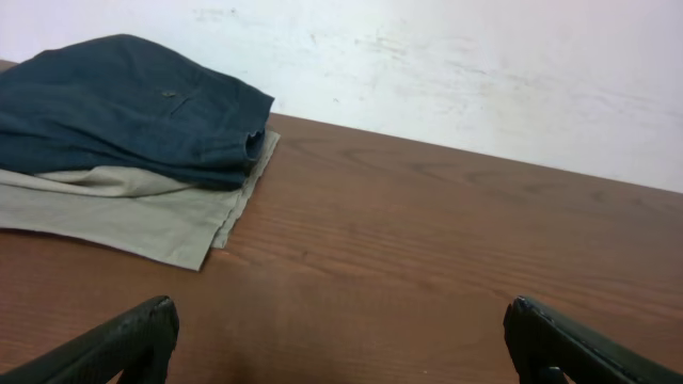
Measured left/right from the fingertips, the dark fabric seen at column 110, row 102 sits 222 mm left.
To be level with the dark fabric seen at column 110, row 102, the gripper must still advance 259 mm.
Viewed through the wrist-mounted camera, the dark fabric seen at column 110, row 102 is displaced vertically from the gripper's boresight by 6 mm up.
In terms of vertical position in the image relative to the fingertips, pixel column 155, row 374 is further down.
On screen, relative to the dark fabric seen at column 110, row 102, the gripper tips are lower.
